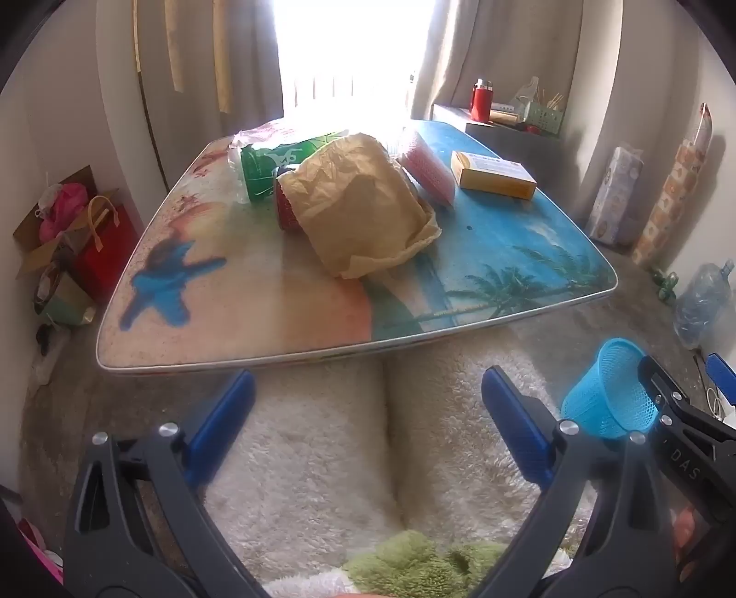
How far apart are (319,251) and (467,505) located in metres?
0.225

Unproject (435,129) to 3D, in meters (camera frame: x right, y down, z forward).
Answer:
(0.147, -0.364, 0.549)

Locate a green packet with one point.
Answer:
[272,167]

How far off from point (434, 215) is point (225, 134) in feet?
3.899

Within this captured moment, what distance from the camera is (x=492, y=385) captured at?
0.099m

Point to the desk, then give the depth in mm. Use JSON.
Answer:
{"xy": [258, 294], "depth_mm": 219}

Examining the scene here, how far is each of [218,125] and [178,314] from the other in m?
1.166

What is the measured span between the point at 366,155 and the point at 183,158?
4.161ft

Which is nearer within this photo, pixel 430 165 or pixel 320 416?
pixel 320 416

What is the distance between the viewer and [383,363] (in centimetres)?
22.7

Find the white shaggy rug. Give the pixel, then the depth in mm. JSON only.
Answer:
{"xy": [318, 460], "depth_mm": 157}

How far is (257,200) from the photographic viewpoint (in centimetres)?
31.0

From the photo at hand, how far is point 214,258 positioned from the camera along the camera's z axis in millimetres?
246

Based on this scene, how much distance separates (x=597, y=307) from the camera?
33.04 inches

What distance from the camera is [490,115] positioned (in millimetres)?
952

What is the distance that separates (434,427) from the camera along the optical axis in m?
0.184

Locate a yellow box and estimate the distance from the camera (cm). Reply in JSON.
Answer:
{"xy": [495, 174], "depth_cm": 33.3}

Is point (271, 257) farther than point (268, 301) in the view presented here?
Yes

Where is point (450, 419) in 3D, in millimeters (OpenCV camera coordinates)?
(57, 91, 182)

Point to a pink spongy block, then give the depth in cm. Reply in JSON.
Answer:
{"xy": [426, 167], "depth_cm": 27.7}

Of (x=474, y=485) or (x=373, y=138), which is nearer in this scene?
(x=474, y=485)

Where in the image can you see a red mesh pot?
(286, 206)

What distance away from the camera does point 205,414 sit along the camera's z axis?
0.234 feet
